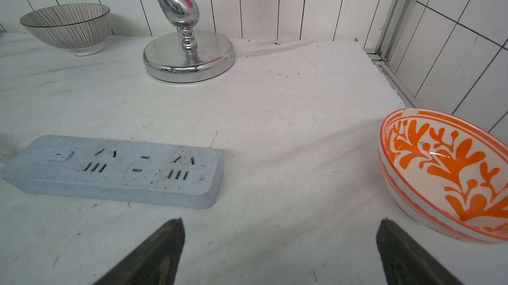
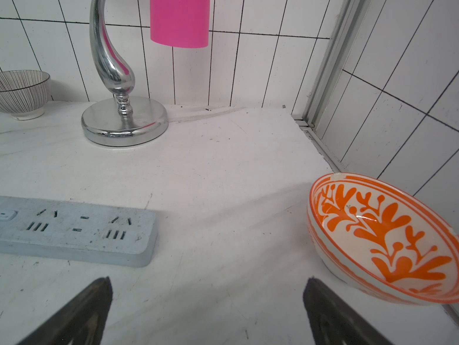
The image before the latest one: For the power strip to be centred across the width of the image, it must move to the right.
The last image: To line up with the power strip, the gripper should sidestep left.
